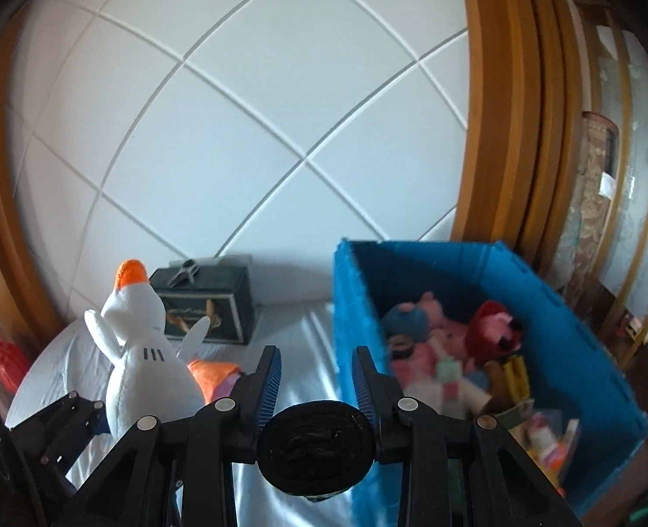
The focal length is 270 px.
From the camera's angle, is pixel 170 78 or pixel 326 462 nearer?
pixel 326 462

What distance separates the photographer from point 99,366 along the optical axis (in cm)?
51.8

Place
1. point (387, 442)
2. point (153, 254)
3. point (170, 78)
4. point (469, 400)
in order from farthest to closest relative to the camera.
point (153, 254) > point (170, 78) > point (469, 400) > point (387, 442)

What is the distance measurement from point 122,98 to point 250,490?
3.045ft

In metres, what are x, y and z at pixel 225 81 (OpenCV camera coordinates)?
(-0.228, -0.440, 0.499)

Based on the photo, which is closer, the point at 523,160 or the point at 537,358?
the point at 537,358

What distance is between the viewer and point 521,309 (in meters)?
0.441

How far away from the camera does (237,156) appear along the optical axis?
1.962 ft

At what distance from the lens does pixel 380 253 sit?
543 millimetres

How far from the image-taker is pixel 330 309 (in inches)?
30.74

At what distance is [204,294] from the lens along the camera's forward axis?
1.868 ft

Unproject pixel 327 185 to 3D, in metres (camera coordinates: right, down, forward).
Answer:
(0.011, -0.201, 0.672)

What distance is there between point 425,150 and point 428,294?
0.394 meters

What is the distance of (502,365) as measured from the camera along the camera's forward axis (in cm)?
37.4

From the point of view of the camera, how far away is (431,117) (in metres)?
0.612

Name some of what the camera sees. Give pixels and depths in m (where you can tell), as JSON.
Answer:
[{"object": "blue plastic bin", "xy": [460, 264], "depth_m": 0.565}, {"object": "black round roll", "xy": [318, 447]}]

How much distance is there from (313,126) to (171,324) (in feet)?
2.043

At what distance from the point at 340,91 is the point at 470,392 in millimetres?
692
